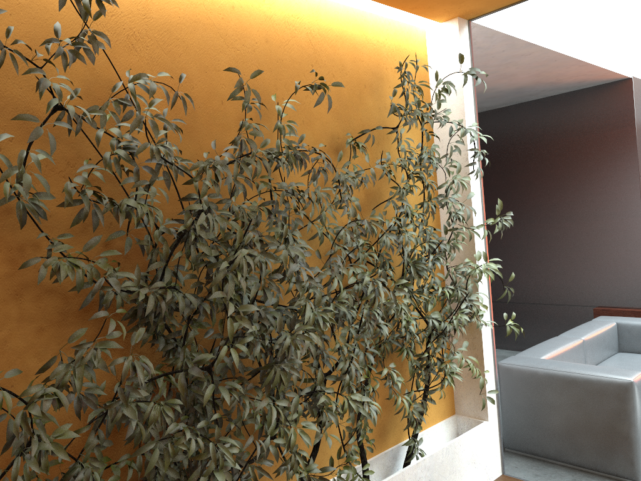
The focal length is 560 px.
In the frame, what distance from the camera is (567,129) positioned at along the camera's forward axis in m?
6.20

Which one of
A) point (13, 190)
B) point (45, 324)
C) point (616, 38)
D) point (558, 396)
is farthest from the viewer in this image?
point (616, 38)

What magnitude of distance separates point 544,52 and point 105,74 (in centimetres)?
363

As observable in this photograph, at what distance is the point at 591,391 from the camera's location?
354cm

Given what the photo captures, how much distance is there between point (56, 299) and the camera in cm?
205

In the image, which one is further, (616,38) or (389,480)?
(616,38)

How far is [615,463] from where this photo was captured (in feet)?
11.4

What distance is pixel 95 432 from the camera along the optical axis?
180 cm

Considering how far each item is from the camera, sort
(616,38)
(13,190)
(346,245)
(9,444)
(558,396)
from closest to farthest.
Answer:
(9,444) → (13,190) → (346,245) → (558,396) → (616,38)

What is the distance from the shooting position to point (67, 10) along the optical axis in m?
2.12

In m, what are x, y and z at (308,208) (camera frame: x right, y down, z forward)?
(-0.06, -0.17, 2.93)

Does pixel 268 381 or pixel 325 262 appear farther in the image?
pixel 325 262

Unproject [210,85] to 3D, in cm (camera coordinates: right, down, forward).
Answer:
(-50, -71, 254)

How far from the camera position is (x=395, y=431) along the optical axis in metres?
3.34

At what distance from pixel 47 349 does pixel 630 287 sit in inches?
226

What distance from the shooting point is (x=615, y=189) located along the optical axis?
232 inches

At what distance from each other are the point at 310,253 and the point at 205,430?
943 millimetres

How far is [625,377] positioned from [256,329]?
2.59m

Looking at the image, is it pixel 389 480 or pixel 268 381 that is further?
pixel 389 480

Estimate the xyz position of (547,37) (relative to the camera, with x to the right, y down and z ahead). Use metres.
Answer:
(1.80, -1.61, 4.40)

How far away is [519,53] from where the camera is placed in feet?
14.7

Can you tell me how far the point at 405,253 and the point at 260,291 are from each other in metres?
0.94

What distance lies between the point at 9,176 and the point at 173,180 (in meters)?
0.62
